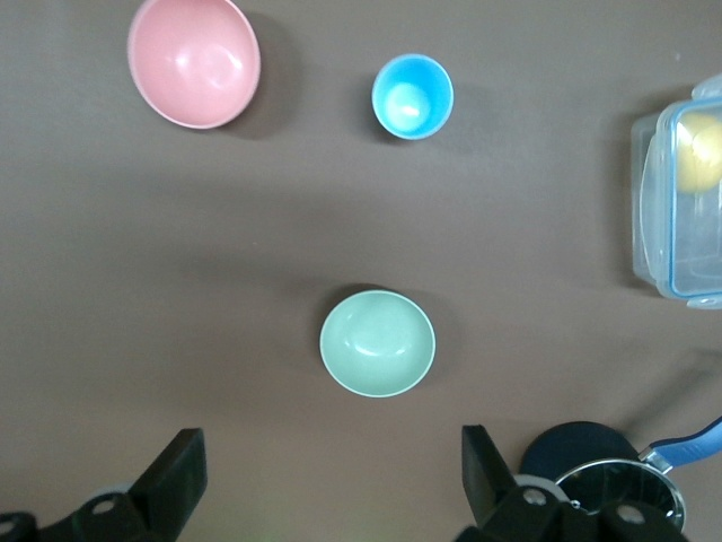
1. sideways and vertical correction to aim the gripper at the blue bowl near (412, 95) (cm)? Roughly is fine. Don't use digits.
seven centimetres to the right, then twenty-two centimetres up
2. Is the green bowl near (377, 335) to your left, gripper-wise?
no
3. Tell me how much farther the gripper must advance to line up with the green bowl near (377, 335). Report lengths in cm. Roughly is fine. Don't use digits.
thirty-nine centimetres
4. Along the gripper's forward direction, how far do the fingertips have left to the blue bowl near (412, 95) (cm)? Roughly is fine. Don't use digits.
thirty-four centimetres
